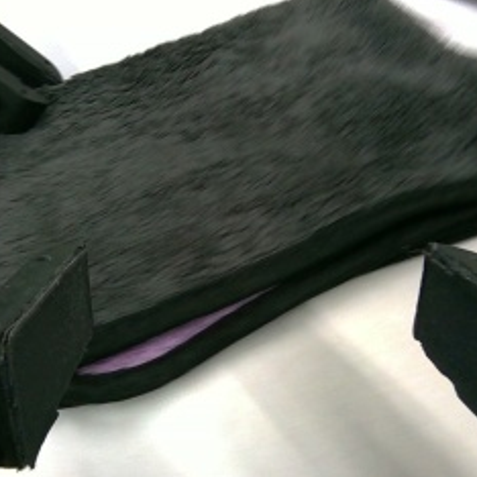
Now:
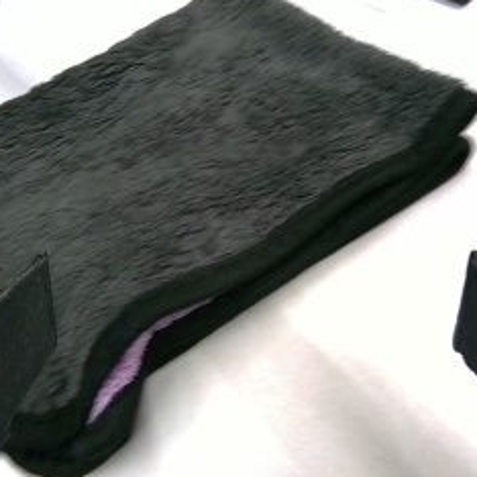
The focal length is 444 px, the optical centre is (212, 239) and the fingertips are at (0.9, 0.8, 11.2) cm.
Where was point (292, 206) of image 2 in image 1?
[346, 207]
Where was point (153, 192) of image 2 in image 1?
[208, 174]
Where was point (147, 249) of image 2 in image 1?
[190, 249]
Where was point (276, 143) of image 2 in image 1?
[343, 144]
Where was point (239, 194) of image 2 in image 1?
[292, 190]
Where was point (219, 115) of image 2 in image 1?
[291, 105]
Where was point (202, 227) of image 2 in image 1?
[246, 226]
